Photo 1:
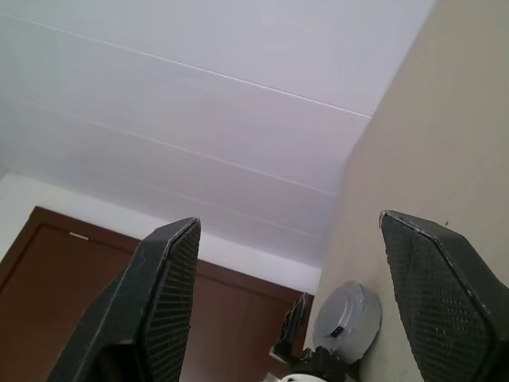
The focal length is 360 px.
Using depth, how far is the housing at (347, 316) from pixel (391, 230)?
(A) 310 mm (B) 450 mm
(A) 310 mm
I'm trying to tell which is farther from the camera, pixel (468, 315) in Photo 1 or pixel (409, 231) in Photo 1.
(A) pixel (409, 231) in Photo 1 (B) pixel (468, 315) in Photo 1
(A) pixel (409, 231) in Photo 1
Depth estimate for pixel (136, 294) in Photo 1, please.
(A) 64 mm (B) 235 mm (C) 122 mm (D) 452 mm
(A) 64 mm
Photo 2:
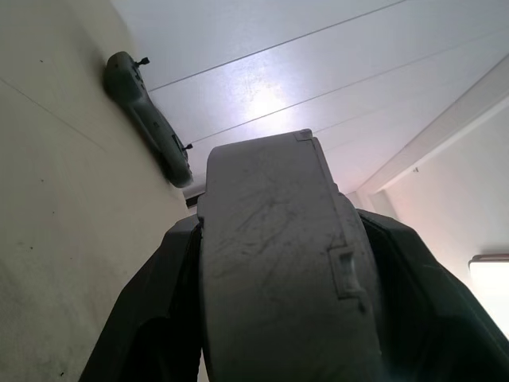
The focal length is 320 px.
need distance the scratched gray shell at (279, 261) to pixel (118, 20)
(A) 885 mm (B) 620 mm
(B) 620 mm
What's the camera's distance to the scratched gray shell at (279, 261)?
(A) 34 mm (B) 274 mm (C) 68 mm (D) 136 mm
(C) 68 mm
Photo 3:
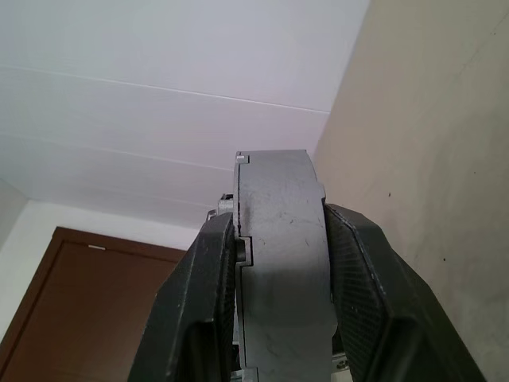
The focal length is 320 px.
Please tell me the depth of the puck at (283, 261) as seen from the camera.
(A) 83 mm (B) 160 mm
(A) 83 mm
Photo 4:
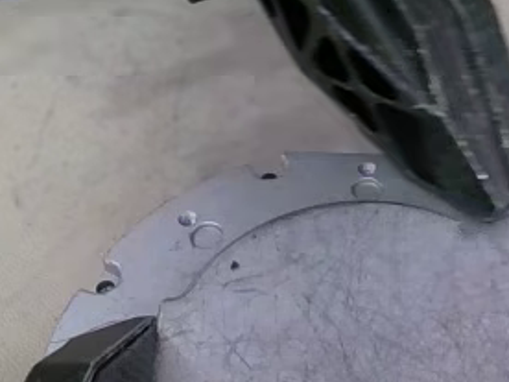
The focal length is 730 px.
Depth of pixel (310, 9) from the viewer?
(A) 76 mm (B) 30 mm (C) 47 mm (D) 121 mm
(D) 121 mm
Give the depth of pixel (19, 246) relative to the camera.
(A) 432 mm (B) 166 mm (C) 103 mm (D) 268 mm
(B) 166 mm
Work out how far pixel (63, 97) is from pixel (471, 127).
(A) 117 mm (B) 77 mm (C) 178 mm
(A) 117 mm
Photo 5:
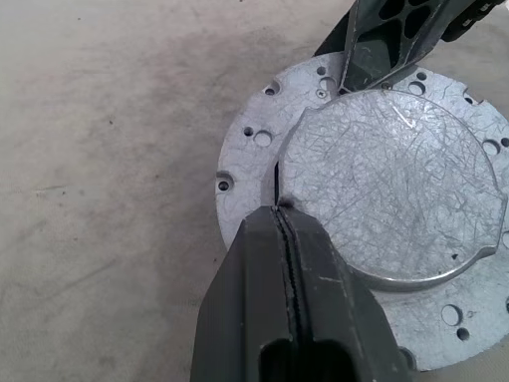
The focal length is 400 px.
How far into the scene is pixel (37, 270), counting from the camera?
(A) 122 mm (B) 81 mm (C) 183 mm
(A) 122 mm
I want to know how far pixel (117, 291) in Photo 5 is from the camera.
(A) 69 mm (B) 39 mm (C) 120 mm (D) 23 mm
(C) 120 mm
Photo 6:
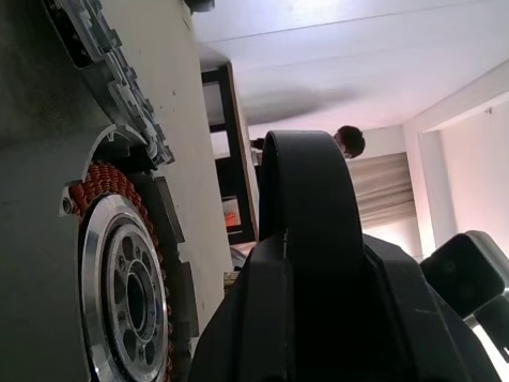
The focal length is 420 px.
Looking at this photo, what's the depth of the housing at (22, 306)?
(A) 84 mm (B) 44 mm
(A) 84 mm
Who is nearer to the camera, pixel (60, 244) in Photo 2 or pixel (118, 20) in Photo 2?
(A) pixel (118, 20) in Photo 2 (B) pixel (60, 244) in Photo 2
(B) pixel (60, 244) in Photo 2
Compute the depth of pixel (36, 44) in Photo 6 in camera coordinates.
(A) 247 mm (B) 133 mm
(B) 133 mm
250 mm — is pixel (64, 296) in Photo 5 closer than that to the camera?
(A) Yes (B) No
(A) Yes
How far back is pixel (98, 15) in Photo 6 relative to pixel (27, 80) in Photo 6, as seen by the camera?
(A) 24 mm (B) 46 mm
(A) 24 mm
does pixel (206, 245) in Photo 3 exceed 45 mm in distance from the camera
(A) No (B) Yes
(B) Yes
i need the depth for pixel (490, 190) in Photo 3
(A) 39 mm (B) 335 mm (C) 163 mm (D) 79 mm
(C) 163 mm
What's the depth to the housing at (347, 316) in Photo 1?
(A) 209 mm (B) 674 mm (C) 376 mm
(C) 376 mm
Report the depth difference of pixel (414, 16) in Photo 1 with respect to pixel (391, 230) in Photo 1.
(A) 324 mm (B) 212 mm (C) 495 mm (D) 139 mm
(C) 495 mm
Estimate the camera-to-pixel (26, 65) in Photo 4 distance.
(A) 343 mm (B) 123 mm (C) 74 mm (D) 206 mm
(D) 206 mm
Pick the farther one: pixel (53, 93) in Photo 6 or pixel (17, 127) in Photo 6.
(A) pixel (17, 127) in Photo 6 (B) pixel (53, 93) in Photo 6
(B) pixel (53, 93) in Photo 6
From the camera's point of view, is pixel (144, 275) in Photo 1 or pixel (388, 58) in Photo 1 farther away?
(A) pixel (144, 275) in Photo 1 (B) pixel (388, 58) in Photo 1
(B) pixel (388, 58) in Photo 1
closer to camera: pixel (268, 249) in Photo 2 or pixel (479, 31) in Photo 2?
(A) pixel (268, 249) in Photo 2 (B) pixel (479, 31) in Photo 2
(A) pixel (268, 249) in Photo 2
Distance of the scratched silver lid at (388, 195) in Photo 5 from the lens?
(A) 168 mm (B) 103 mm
(B) 103 mm
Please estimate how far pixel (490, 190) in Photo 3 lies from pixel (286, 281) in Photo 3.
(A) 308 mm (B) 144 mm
(B) 144 mm
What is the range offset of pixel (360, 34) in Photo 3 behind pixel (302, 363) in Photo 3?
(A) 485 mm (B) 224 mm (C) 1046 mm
(A) 485 mm
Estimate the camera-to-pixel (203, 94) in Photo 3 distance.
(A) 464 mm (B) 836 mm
(B) 836 mm
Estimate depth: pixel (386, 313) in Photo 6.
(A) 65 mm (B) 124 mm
(A) 65 mm
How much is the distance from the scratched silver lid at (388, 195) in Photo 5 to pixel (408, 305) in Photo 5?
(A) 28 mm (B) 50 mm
(A) 28 mm
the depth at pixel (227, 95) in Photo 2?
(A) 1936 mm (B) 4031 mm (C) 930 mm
(C) 930 mm
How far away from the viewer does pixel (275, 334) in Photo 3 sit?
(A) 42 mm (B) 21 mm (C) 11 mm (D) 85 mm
(D) 85 mm
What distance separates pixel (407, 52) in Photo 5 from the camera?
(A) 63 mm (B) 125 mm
(B) 125 mm
